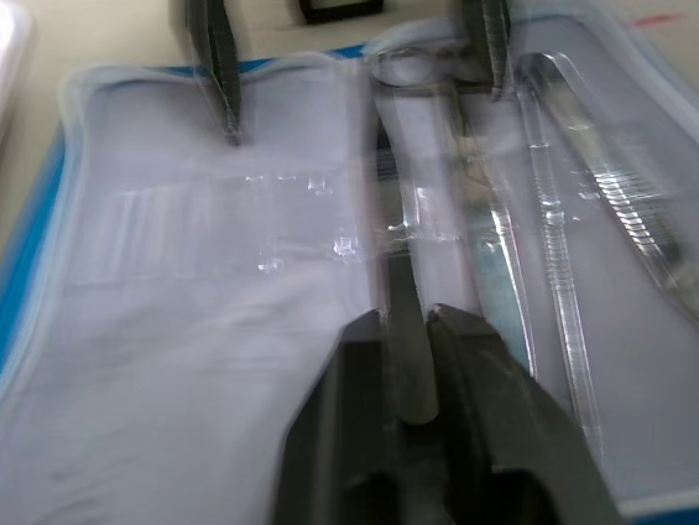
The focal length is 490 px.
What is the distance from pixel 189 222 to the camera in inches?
4.78

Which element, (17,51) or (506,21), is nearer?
(506,21)

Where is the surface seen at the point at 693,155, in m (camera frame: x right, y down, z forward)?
(0.085, -0.026, 0.117)

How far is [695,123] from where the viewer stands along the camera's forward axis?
0.123 meters

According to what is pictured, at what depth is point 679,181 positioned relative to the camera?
0.113m

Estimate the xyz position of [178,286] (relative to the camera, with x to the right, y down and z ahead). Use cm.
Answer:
(-3.8, 0.5, 10.9)

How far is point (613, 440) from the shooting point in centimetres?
8.2

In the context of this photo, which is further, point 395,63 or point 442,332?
point 395,63

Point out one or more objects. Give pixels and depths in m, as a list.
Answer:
- tweezers (400, 289): 0.103 m

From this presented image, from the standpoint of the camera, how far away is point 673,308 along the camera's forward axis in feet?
0.311

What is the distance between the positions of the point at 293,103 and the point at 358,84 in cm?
2.1

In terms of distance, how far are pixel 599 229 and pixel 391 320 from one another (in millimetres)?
53

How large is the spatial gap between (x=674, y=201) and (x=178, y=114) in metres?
0.134

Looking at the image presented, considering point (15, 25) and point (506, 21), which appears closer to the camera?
point (506, 21)

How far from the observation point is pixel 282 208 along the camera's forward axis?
0.399 feet

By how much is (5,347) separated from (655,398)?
0.128 meters

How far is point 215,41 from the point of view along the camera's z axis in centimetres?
14.2

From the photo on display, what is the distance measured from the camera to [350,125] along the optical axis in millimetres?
137
